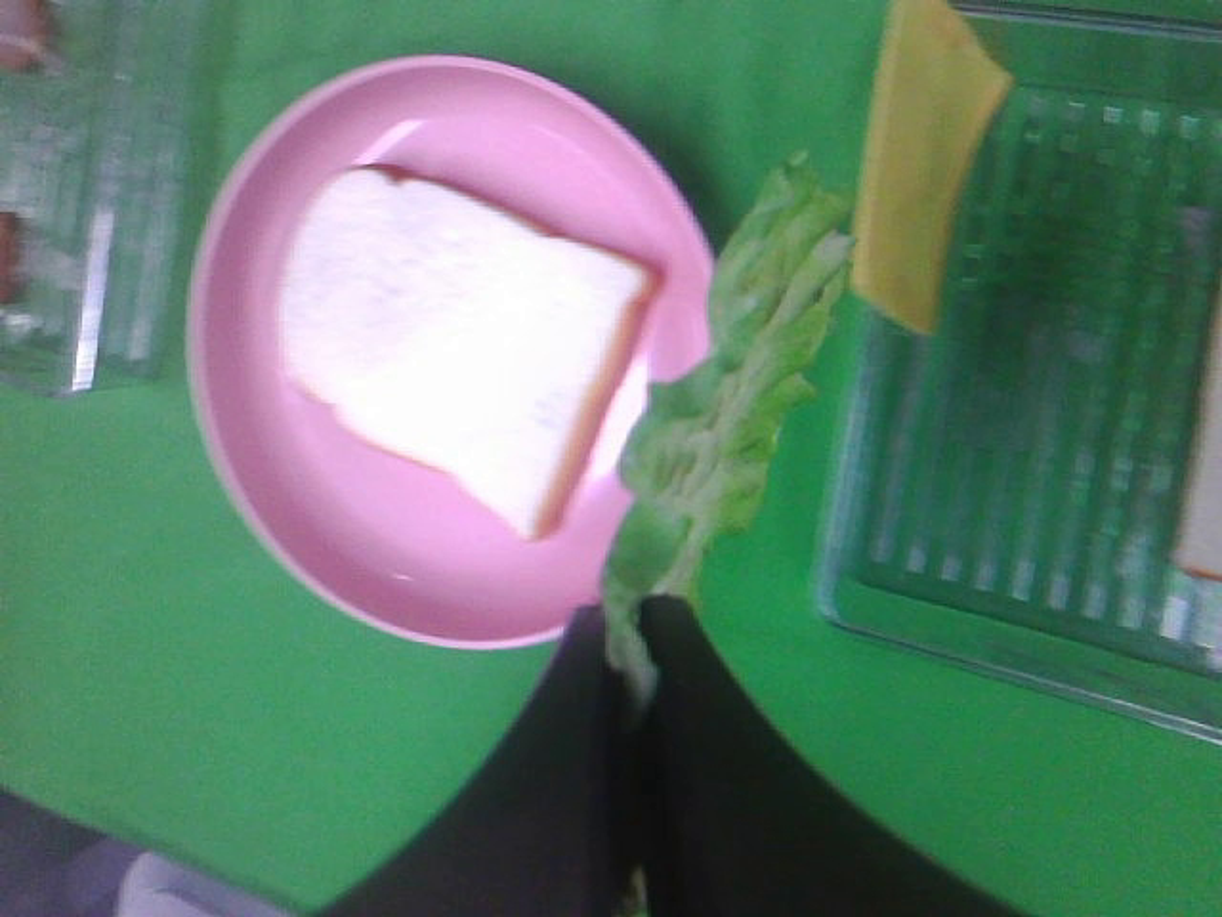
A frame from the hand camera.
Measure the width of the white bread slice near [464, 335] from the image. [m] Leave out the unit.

0.097

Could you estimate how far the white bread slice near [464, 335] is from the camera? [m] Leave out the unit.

0.344

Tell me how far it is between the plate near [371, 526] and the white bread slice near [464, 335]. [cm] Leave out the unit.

9.0

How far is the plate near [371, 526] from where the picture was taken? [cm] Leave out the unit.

37.7

